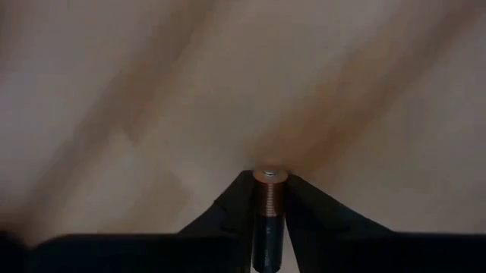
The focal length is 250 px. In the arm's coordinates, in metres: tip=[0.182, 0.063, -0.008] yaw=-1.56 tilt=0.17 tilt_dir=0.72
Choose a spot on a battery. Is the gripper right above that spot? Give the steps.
Battery: pixel (269, 205)
Spot straight below the gripper: (267, 181)
Error right in the image ≈ 0.002 m
Error up in the image ≈ -0.003 m
Image right, in the arm's axes = (cos(yaw), sin(yaw)) = (cos(-1.56), sin(-1.56)) = (0.011, -1.000)
Image up, in the arm's axes = (-sin(yaw), cos(yaw)) = (1.000, 0.011)
Move = error right * image right + error up * image up = 0.002 * (0.011, -1.000) + (-0.003) * (1.000, 0.011) = (-0.003, -0.002) m
New position = tip + move = (0.182, 0.063) + (-0.003, -0.002) = (0.179, 0.061) m
Distance to move = sqrt((-0.003)^2 + (-0.002)^2) = 0.004 m
Lined up (within 0.02 m)? 0.004 < 0.02, so yes
